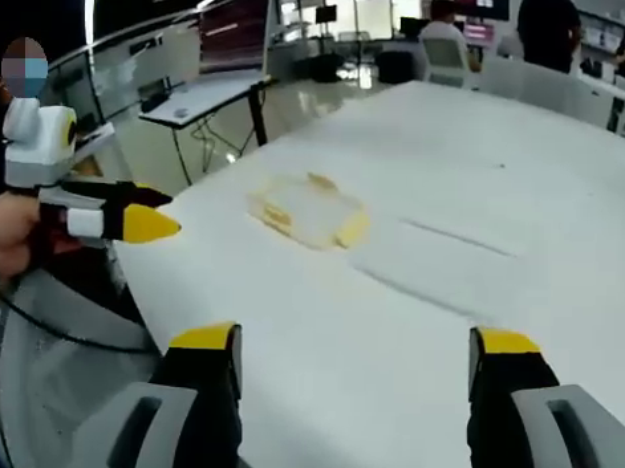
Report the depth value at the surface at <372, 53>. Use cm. 420.2 cm.
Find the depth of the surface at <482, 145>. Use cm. 50.0 cm.
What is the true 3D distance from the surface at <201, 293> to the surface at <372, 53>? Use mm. 5209 mm.
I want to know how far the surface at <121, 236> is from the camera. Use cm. 18.7 cm.
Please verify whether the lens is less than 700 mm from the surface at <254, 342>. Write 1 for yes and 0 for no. 1
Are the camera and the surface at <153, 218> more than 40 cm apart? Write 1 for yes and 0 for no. 0
